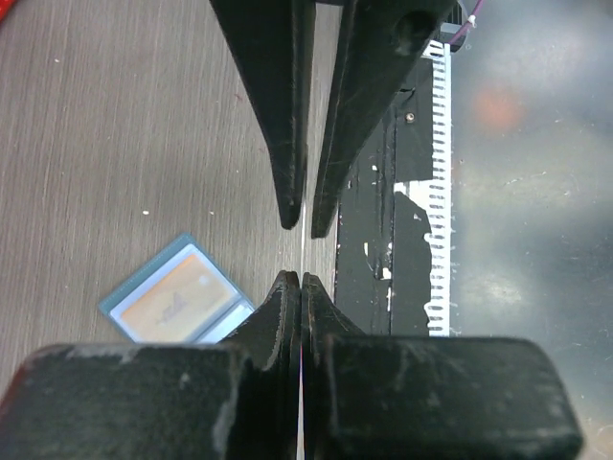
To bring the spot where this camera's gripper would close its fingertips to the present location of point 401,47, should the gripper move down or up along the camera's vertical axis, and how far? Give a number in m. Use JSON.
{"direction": "up", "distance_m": 0.057}

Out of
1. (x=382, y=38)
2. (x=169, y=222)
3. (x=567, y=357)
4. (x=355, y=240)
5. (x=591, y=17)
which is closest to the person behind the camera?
(x=382, y=38)

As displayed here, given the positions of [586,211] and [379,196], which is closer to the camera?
[379,196]

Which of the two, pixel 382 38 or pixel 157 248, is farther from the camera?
pixel 157 248

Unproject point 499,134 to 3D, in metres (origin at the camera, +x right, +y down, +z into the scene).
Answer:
(0.228, -0.116, 0.444)

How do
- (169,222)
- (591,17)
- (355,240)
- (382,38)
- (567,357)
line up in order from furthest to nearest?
(591,17)
(567,357)
(355,240)
(169,222)
(382,38)

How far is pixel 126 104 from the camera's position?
368 millimetres

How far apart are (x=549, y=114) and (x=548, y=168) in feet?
0.228

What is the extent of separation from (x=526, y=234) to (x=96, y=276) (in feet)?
1.505

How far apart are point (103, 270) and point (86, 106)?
0.160 metres

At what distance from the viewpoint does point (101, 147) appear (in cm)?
35.9

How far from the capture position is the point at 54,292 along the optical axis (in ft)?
1.101

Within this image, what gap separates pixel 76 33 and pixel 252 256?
28.1 cm

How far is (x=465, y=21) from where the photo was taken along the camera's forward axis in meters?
0.451

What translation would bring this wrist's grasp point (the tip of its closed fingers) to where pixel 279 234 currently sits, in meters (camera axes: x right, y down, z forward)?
(-0.025, -0.016, 0.232)

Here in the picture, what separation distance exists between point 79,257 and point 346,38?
13.77 inches

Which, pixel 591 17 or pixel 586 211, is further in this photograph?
pixel 591 17

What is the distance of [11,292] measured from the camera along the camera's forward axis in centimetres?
32.9

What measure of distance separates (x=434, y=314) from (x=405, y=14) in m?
0.371

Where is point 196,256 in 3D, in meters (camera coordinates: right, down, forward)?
(-0.104, 0.023, 0.355)

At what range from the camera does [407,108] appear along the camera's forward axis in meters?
0.425

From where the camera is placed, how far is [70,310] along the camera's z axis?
1.104 ft

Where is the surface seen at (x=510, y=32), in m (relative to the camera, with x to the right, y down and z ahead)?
(0.254, -0.251, 0.467)

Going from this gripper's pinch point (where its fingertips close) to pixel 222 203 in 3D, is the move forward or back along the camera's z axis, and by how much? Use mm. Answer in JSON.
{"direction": "forward", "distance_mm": 225}

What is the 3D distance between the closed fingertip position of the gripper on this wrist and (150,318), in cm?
24.3

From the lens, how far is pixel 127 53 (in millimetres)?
375

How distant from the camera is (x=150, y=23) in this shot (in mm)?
384
